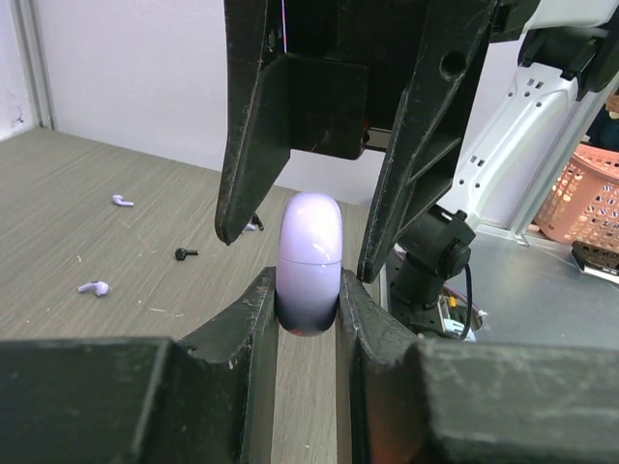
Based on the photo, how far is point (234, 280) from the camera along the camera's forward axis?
502 millimetres

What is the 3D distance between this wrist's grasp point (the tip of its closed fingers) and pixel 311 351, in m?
0.306

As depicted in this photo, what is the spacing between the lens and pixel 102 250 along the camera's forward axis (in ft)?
1.635

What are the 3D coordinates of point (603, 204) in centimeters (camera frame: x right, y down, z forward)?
(56.2, -5.6, 71.7)

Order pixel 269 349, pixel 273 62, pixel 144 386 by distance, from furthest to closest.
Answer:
pixel 273 62 → pixel 269 349 → pixel 144 386

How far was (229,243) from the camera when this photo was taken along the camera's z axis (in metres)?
0.153

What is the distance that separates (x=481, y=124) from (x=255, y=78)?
661 millimetres

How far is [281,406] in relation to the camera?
369mm

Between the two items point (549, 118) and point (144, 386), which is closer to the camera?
point (144, 386)

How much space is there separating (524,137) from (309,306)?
416 millimetres

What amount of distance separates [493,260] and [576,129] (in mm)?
271

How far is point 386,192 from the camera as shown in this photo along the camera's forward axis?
0.134 m

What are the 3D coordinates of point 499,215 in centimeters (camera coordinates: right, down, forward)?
(39.1, -3.8, 77.6)

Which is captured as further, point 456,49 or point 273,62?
point 273,62

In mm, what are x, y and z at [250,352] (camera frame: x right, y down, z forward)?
(-12, 23, 75)

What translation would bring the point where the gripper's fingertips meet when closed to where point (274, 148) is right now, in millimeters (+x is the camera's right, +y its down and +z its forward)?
(-14, -57, 28)

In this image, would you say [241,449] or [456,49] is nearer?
[241,449]

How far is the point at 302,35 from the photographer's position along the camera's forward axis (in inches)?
6.28

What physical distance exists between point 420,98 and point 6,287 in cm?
48.6

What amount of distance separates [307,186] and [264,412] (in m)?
0.712

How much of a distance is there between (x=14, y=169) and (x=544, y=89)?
771mm

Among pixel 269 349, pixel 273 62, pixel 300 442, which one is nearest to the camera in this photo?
pixel 269 349

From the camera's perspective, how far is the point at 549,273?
0.680m

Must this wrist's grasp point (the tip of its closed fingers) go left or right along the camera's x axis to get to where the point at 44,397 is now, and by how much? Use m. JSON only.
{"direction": "left", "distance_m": 0.020}

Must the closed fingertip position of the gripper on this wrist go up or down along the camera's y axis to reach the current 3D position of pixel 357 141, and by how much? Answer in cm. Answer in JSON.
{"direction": "up", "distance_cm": 6.3}

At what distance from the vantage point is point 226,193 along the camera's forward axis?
0.485ft

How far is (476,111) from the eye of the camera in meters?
0.690
